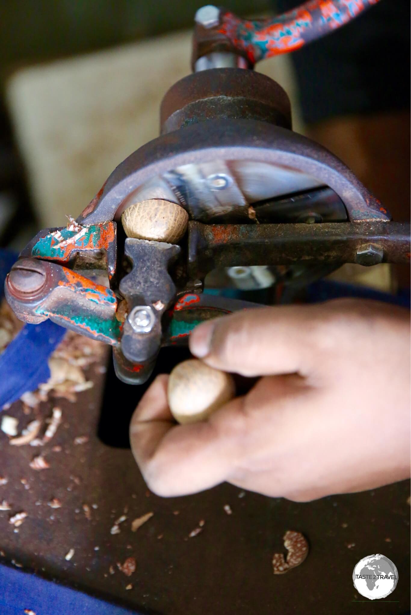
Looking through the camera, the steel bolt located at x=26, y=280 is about 41.6 centimetres away.
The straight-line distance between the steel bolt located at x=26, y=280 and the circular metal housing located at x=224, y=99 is 13.7 centimetres.
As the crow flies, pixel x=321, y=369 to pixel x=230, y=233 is 10.2 centimetres.
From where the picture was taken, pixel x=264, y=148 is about 39.0 centimetres away.
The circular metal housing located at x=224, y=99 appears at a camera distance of 43.6 centimetres.
